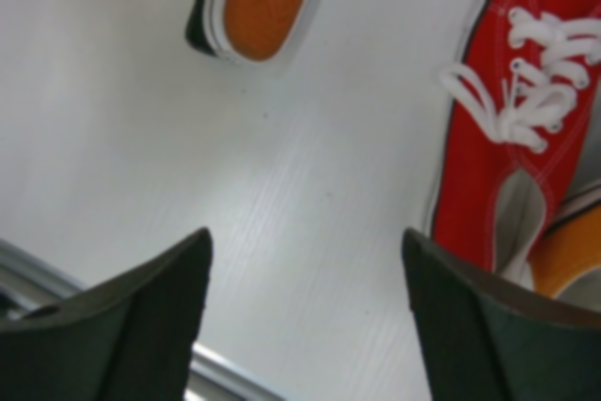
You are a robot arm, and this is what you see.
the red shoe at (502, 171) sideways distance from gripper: right: 5.1 inches
